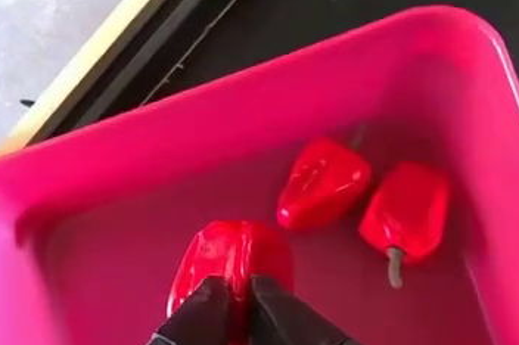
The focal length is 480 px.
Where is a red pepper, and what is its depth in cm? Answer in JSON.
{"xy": [406, 213], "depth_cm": 16.2}
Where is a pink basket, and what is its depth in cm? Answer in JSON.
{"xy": [58, 227], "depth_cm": 20.5}
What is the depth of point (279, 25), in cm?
19.2
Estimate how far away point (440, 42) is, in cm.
13.0
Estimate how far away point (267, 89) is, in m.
0.15
